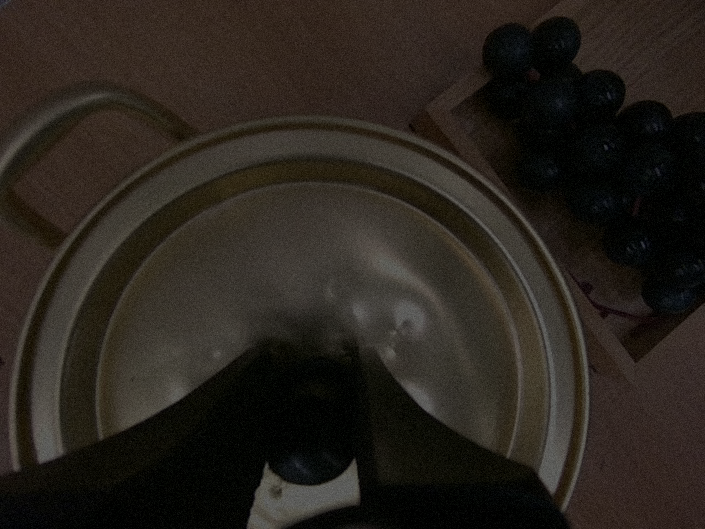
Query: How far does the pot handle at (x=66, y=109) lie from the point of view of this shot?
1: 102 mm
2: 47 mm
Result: 1
